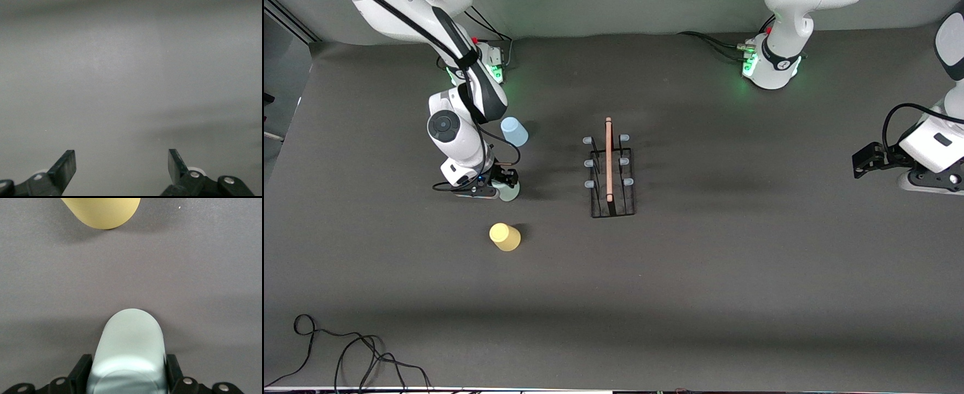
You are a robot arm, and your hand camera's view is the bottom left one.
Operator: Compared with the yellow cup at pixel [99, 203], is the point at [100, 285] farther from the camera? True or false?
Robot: true
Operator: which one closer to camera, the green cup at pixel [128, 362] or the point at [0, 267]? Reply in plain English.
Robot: Should be the green cup at pixel [128, 362].
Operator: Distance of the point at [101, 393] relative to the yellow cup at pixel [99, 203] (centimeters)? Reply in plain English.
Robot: About 13.5 cm apart.
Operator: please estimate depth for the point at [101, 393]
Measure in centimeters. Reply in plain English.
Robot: Its depth is about 13.0 cm.
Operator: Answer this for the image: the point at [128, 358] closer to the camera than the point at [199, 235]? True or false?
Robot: true
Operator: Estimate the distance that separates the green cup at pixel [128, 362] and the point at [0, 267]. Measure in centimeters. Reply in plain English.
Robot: It comes to 17.7 cm.
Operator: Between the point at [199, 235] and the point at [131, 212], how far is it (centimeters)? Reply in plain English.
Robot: Roughly 7.5 cm.
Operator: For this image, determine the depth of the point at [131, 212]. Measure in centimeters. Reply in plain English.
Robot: The camera is 17.8 cm from the point at [131, 212].
